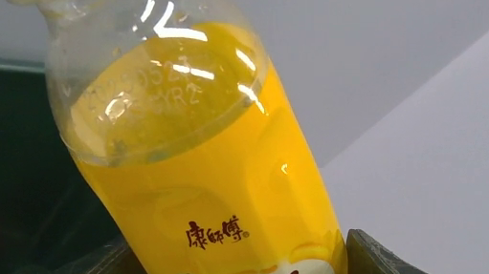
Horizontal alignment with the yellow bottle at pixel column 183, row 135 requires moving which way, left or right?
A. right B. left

B

